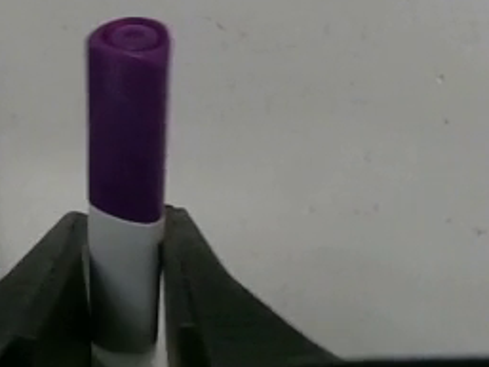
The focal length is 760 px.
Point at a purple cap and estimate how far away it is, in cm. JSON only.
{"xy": [126, 48], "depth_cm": 10.4}
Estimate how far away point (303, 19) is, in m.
0.28
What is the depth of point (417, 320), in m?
0.26
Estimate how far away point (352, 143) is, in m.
0.27
